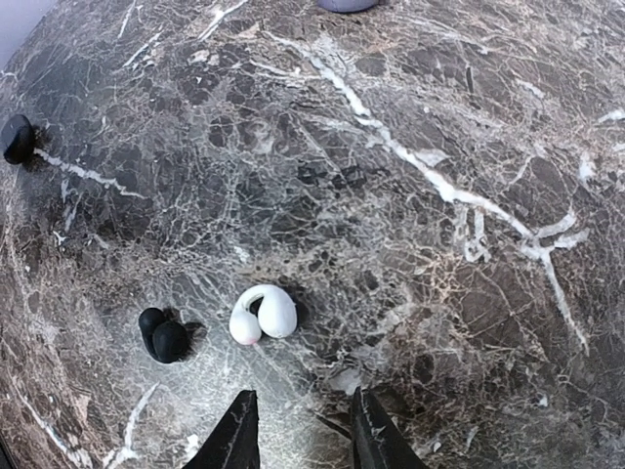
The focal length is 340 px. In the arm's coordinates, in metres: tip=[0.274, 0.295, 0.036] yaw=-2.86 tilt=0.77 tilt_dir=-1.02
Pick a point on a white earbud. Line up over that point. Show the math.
White earbud: at (276, 319)
Spot straight below the gripper: (322, 390)
Gap right in the picture ≈ -0.014 m
Gap up in the picture ≈ 0.028 m
Picture right, in the arm's axes = (cos(yaw), sin(yaw)) = (cos(-2.86), sin(-2.86)) = (-0.961, -0.278)
Picture up, in the arm's axes = (-sin(yaw), cos(yaw)) = (0.278, -0.961)
Move = gap right * picture right + gap up * picture up = -0.014 * (-0.961, -0.278) + 0.028 * (0.278, -0.961) = (0.021, -0.023) m
New position = tip + move = (0.274, 0.295) + (0.021, -0.023) = (0.295, 0.272) m
Distance to move = sqrt(0.021^2 + (-0.023)^2) = 0.031 m
Lined up before moving (within 0.02 m)? 0.031 >= 0.02, so no
